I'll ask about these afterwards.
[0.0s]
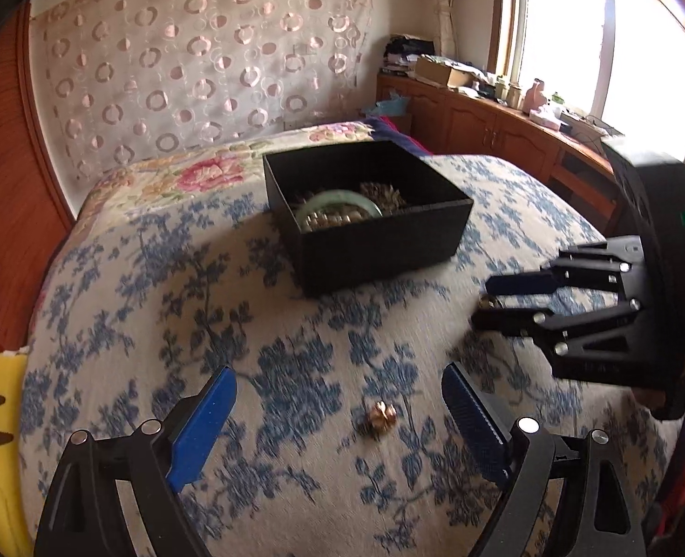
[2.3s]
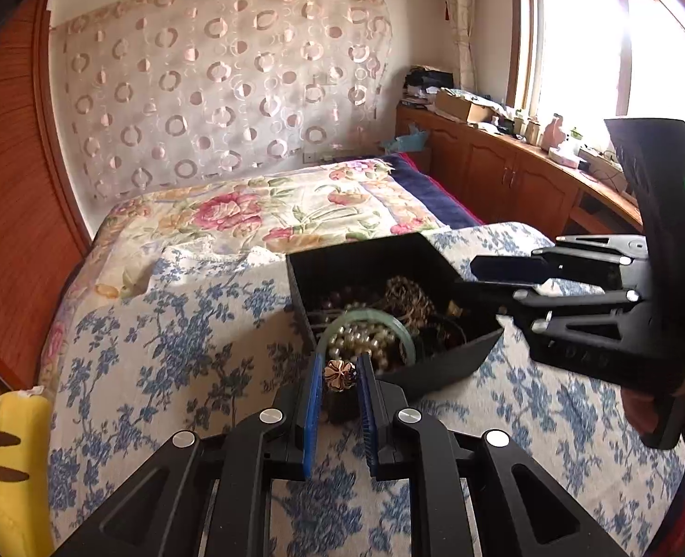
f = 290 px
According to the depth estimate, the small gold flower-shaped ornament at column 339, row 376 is 12 cm from the camera.
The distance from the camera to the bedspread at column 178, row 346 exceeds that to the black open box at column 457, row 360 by 5 cm.
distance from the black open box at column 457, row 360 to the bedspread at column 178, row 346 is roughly 23 cm
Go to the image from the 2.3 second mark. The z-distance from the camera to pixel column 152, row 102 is 127 cm.
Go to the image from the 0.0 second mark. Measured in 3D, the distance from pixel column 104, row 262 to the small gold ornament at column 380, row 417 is 29 cm.
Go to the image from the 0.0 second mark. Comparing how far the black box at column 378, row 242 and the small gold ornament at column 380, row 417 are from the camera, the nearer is the small gold ornament.
